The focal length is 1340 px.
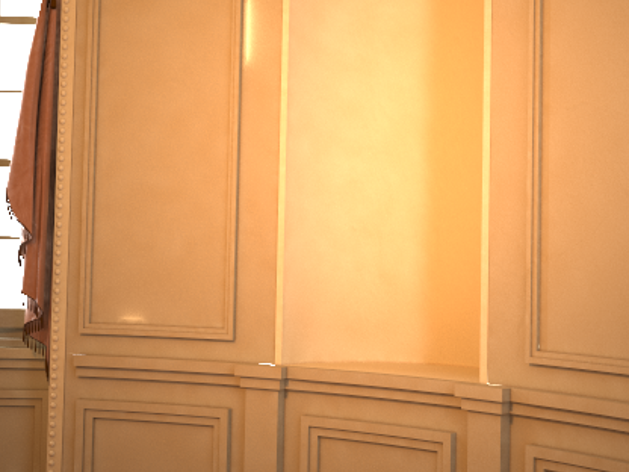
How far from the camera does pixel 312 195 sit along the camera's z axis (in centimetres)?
530

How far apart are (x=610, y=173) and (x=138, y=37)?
2.21m

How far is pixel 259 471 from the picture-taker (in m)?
5.18

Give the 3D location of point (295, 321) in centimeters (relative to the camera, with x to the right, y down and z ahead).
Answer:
(-7, 33, 525)

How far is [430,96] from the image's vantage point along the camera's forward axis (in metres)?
5.34

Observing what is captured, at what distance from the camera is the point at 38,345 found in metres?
5.84

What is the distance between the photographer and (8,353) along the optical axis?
583cm

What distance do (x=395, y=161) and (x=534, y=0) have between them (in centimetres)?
114

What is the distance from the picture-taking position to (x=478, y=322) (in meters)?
5.17

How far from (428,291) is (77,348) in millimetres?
1458

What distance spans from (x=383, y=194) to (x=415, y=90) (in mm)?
439

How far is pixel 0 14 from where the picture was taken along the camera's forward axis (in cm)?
583

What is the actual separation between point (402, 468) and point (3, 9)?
8.69 ft

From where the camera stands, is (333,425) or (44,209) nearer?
(333,425)

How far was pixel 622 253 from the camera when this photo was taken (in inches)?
163

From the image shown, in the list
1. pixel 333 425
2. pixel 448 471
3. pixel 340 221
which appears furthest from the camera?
pixel 340 221

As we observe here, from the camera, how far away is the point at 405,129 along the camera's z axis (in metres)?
5.37

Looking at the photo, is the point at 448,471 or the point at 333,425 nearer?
the point at 448,471

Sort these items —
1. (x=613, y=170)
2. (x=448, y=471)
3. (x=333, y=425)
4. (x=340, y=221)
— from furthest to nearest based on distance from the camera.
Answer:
(x=340, y=221) → (x=333, y=425) → (x=448, y=471) → (x=613, y=170)

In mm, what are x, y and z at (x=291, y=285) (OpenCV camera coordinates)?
(-89, 189, 5226)

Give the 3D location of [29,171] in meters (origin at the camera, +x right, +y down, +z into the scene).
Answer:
(-1.16, -0.27, 5.53)

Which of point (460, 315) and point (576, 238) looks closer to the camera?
point (576, 238)

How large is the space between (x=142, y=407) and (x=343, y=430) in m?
0.90
